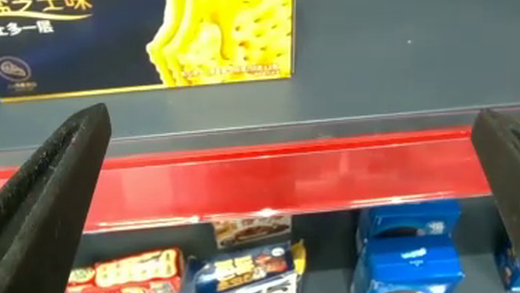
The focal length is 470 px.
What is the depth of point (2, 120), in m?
0.24
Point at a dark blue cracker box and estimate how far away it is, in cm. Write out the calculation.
Pixel: (407, 273)
Opposite edges: (353, 282), (461, 277)
Span in pixels = sqrt((461 - 353)**2 + (282 - 277)**2) = 108 px
Actual span ~ 11.4 cm
Distance from the camera = focal length * actual span / span in pixels = 470 * 11.4 / 108 = 49.6 cm
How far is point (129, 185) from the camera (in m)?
0.23
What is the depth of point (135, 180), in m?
0.23
